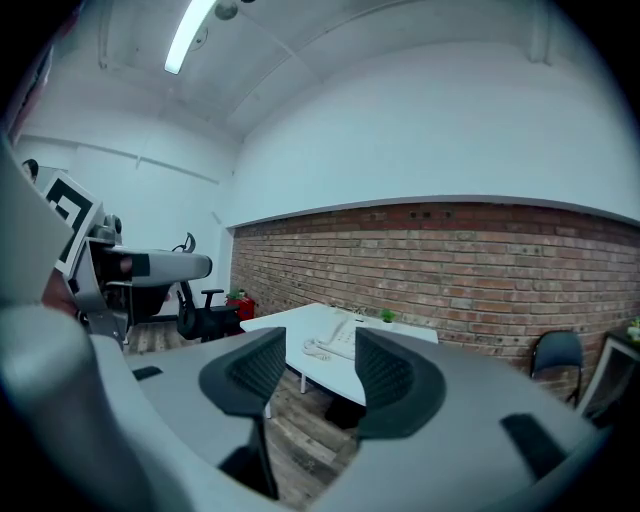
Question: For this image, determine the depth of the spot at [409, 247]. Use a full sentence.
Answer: The camera's distance to the spot at [409, 247] comes out to 0.760 m.

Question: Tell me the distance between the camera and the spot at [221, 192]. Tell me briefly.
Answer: The spot at [221, 192] sits 2.002 m from the camera.

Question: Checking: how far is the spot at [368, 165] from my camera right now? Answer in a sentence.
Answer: Along the camera's viewing axis, the spot at [368, 165] is 0.794 m out.

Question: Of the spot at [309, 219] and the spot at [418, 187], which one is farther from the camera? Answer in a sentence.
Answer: For the spot at [418, 187] versus the spot at [309, 219], the deeper object is the spot at [309, 219].

